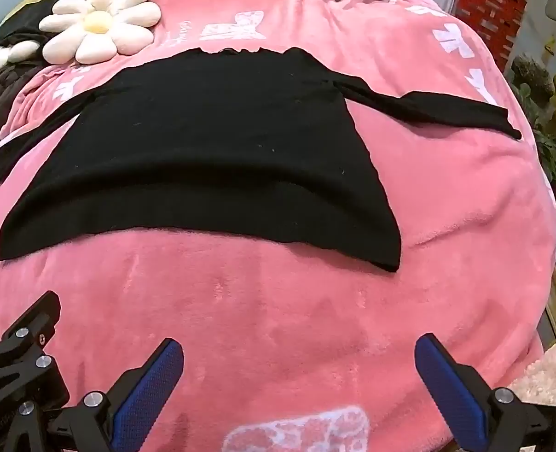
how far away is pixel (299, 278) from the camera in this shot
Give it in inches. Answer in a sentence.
The camera is separated from pixel (299, 278) by 8.2 inches.

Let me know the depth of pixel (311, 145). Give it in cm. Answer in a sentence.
Pixel (311, 145) is at a depth of 25.0 centimetres.

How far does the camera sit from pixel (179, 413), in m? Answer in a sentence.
From the lens, pixel (179, 413) is about 0.150 metres away.

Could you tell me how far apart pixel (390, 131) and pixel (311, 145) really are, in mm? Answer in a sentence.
The distance from pixel (390, 131) to pixel (311, 145) is 189 millimetres.

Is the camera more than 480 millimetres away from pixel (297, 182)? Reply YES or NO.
NO

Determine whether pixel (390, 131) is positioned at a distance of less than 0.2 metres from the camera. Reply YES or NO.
NO

